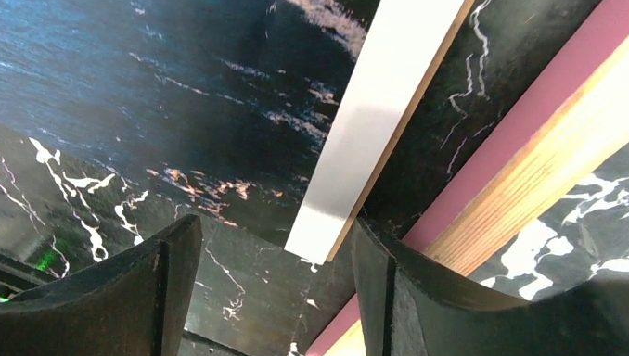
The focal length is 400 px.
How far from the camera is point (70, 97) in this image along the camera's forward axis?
0.146 metres

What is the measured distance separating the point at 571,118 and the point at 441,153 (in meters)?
0.037

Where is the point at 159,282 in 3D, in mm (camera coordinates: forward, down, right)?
(101, 27, -40)

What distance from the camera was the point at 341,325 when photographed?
0.184 metres

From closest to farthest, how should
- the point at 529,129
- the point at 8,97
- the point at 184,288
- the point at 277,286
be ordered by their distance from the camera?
the point at 529,129, the point at 184,288, the point at 8,97, the point at 277,286

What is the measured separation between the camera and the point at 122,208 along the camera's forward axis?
19.4 centimetres

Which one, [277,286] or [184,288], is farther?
[277,286]

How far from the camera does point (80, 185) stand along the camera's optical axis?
0.192 m

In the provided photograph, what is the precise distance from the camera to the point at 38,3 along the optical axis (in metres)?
0.121

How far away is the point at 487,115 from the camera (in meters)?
0.109

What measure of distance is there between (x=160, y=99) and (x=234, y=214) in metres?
0.053

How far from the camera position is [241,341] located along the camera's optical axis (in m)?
0.260

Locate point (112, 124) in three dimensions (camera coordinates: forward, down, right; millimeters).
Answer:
(149, -20, -77)

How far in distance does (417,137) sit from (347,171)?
0.080 ft

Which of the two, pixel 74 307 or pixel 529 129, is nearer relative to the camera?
pixel 74 307

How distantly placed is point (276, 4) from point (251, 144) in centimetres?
4.8

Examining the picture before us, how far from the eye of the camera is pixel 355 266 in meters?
0.140

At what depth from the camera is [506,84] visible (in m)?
0.102

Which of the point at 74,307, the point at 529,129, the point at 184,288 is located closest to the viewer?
the point at 74,307

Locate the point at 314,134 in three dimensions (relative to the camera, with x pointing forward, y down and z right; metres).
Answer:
(0.125, -0.013, 0.000)

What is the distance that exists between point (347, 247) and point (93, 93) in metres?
0.112

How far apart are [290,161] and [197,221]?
4.2 centimetres

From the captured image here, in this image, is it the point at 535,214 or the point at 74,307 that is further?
the point at 535,214
